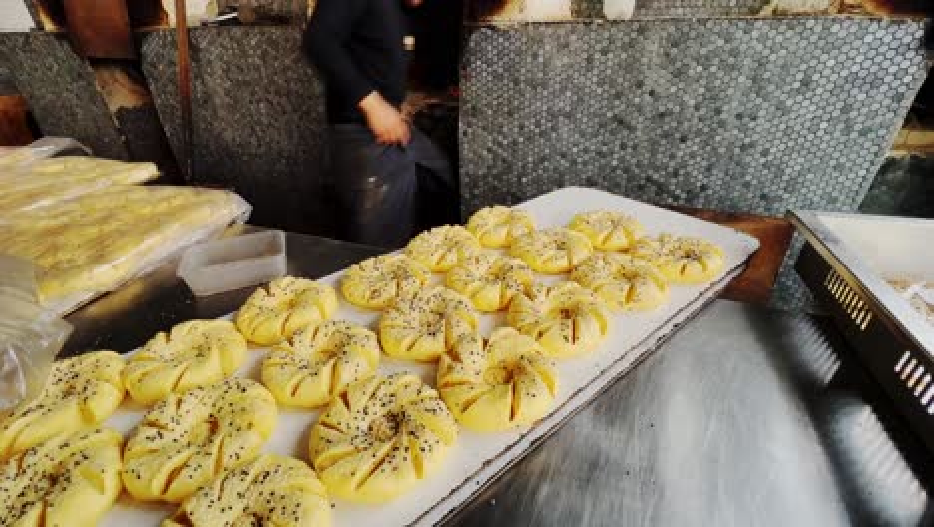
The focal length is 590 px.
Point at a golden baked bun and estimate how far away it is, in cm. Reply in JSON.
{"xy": [196, 438], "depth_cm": 40.1}
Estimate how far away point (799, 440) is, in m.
0.398
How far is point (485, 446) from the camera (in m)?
0.400
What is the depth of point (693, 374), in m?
0.448
